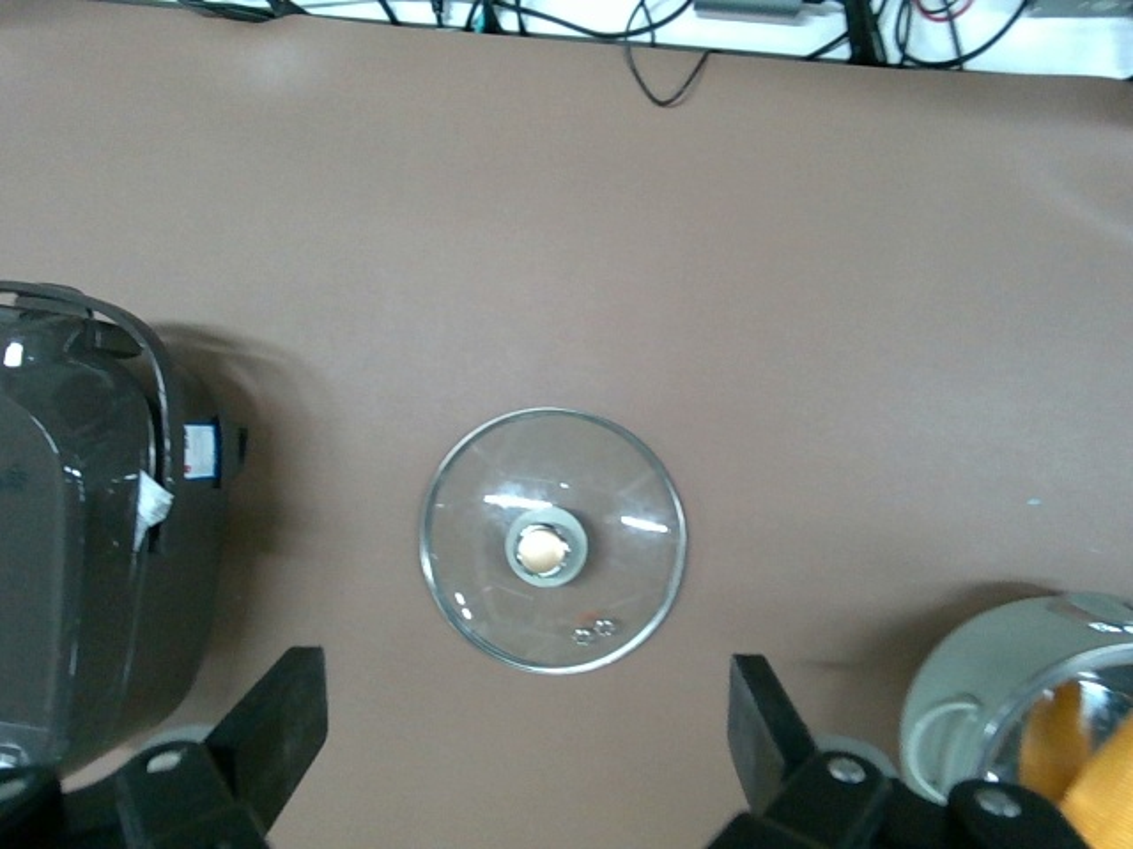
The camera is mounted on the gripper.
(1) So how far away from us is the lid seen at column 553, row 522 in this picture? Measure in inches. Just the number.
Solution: 23.4
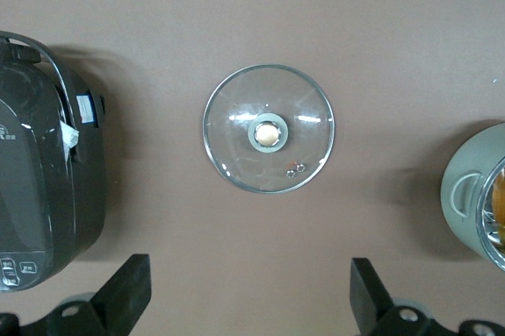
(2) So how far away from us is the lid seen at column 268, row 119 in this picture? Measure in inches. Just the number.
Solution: 23.5
